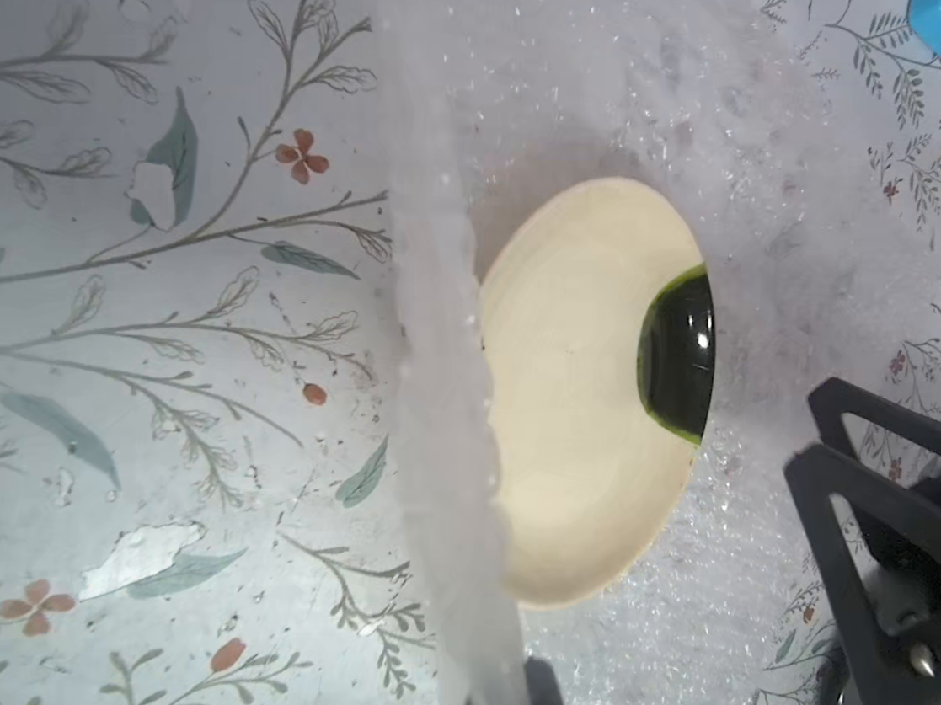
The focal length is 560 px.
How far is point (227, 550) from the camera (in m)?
0.175
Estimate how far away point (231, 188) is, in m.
0.160
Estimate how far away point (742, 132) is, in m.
0.254
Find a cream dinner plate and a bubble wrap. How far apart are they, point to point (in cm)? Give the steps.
Cream dinner plate: pixel (596, 293), depth ≈ 22.8 cm
Bubble wrap: pixel (585, 54), depth ≈ 20.7 cm
Gap across the image ≈ 8.0 cm
Depth gap = 22.8 - 20.7 = 2.1 cm
Distance = sqrt(gap across the image^2 + depth gap^2) = sqrt(8.0^2 + 2.1^2) = 8.3 cm
